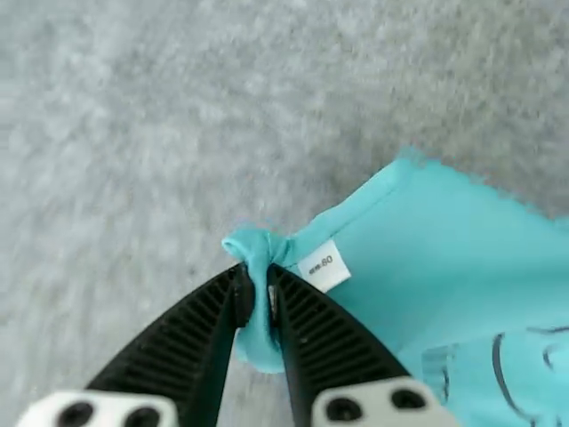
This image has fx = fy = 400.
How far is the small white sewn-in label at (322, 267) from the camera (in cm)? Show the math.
Actual size ≈ 1.3 cm
Edge pixels: (313, 252), (335, 286)
Apparent size = √((335 - 313)² + (286 - 252)²) = 40 px
Depth = focal length × actual size / apparent size = 400 × 1.3 / 40 = 13.0 cm
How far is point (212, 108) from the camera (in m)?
0.149
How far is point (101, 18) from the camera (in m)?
0.139
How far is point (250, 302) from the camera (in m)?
0.122
